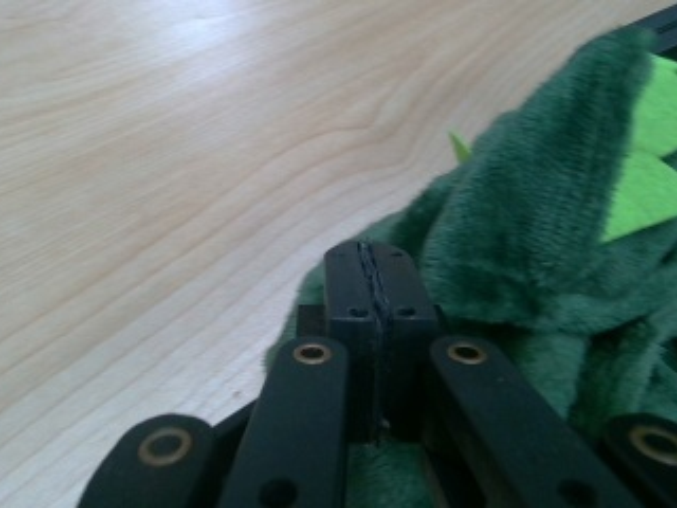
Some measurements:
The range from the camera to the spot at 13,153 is 7.2 inches.
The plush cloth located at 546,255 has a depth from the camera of 4.4 inches.
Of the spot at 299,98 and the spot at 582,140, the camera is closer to the spot at 582,140.
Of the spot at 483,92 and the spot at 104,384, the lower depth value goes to the spot at 104,384.
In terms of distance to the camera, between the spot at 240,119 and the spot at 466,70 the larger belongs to the spot at 466,70.
